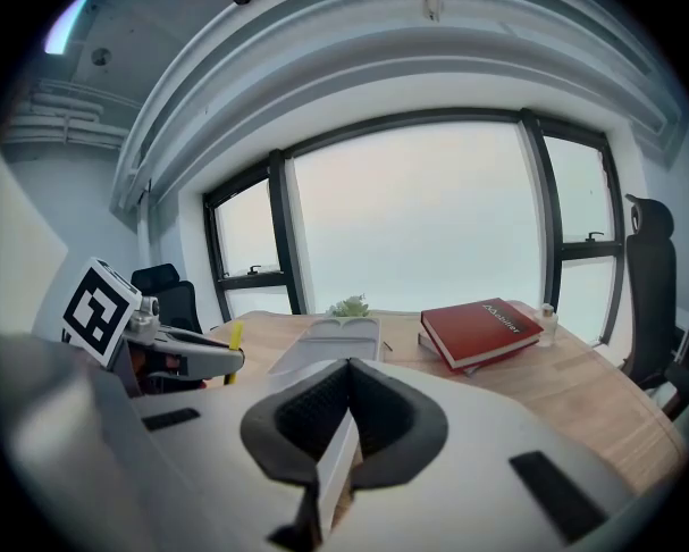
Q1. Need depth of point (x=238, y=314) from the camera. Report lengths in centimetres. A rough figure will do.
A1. 137 cm

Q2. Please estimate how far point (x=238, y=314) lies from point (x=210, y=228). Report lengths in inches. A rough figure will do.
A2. 31 in

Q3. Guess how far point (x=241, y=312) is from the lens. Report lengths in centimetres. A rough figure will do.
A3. 135 cm

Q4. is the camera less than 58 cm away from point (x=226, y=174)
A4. no

